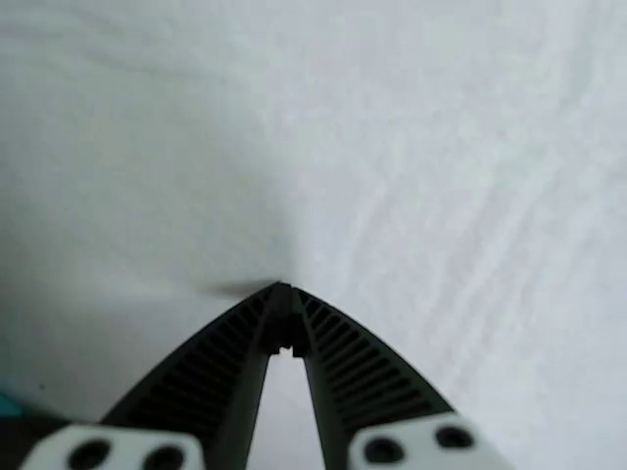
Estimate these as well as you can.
<question>Where along the depth axis is the spot at (268, 224), counting from the camera, in centimeters? Number only.</question>
<answer>11.5</answer>
<question>How far into the scene is the spot at (504, 119), counting from the camera, in centimeters? Number only.</question>
<answer>10.4</answer>
<question>Looking at this photo, what's the depth of the spot at (97, 452), in centimeters? Number only.</question>
<answer>7.1</answer>
